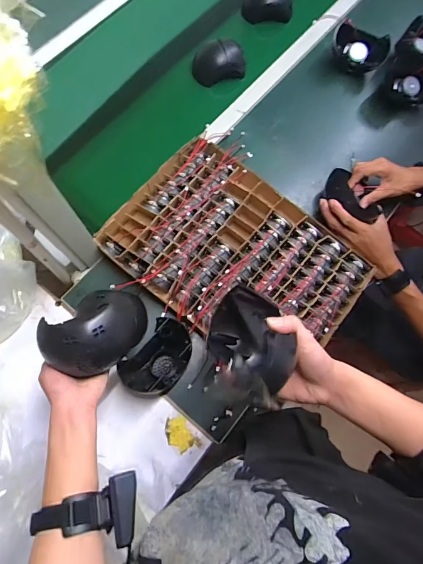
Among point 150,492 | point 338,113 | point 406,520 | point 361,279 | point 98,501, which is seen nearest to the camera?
point 406,520

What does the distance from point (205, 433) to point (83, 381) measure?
25.5cm

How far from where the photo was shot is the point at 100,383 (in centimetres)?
49.7

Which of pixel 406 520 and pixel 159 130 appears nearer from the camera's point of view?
pixel 406 520

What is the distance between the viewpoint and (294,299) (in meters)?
0.663

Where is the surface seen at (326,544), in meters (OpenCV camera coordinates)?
(0.084, 0.191, 0.277)

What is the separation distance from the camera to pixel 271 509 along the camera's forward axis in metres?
0.327

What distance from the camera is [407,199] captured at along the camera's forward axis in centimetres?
79.6

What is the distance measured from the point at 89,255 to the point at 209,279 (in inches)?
9.09

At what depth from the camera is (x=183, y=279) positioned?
2.191 feet

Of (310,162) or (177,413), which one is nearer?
(177,413)

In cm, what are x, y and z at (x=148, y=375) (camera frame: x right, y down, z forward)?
(-11.2, 16.5, 64.9)

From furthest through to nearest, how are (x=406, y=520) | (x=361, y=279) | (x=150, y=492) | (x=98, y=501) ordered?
(x=361, y=279) > (x=150, y=492) > (x=98, y=501) > (x=406, y=520)

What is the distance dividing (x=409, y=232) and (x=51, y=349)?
4.480ft

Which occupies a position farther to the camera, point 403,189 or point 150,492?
point 403,189

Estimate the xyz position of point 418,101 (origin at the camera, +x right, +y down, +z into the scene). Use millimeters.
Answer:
(487, -425, 833)

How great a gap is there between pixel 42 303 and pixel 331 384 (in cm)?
53.3

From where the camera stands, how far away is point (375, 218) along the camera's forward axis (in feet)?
2.372

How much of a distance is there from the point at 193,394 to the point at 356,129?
0.743 meters

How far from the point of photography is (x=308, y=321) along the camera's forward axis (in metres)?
0.664

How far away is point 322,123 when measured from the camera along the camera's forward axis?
94.2 centimetres

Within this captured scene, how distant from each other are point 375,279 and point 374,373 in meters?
0.530

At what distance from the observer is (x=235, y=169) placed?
28.57 inches
